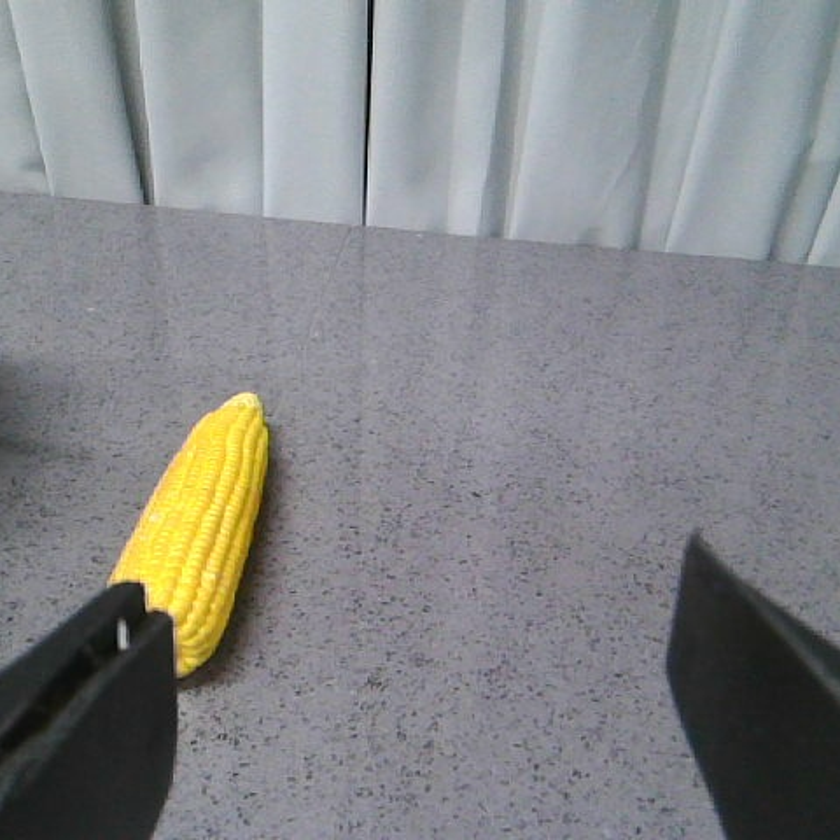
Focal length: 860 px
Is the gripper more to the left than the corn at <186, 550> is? Nope
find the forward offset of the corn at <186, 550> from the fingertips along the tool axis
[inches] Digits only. 8.3
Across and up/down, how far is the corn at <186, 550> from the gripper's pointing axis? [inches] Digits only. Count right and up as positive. (-3.6, -4.4)
